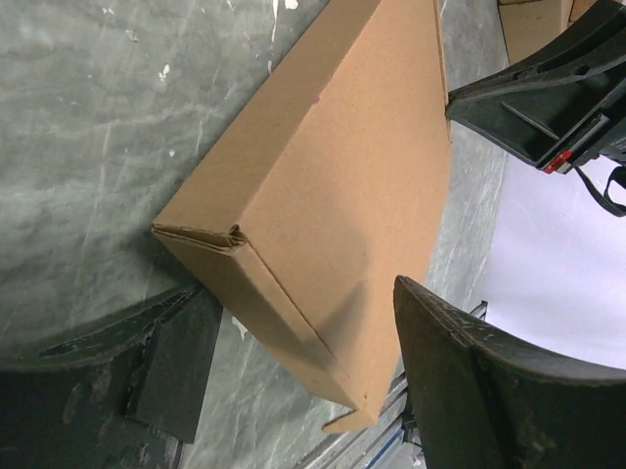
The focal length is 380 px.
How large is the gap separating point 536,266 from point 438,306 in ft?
2.182

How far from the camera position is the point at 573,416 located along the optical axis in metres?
0.053

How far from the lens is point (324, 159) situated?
130 millimetres

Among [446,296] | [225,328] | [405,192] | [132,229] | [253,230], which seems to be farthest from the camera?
[446,296]

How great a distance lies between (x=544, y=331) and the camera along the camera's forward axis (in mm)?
670

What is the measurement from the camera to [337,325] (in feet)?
0.464

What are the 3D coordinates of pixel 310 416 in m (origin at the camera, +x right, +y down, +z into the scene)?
(-0.001, 0.116, 0.247)

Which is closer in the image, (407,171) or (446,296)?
(407,171)

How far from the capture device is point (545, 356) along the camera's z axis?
0.075 metres

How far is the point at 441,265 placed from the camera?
0.427 meters

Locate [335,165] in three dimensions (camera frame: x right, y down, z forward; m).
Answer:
(0.009, -0.026, 0.137)

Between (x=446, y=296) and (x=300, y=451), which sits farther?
(x=446, y=296)

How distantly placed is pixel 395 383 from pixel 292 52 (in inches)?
12.75

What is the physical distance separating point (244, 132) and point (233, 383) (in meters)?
0.117

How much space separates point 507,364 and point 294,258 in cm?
6.6

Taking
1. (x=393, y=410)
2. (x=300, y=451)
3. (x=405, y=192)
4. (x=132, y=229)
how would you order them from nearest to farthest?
(x=132, y=229) → (x=405, y=192) → (x=300, y=451) → (x=393, y=410)

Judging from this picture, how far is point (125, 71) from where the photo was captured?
11.5cm

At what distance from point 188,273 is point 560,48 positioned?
270mm

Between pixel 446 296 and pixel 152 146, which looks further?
pixel 446 296

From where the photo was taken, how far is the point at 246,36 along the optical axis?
0.489ft

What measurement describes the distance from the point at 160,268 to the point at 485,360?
0.357ft

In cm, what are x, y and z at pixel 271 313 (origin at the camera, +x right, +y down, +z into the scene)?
(-1.3, 2.4, 12.2)

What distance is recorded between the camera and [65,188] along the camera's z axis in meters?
0.107
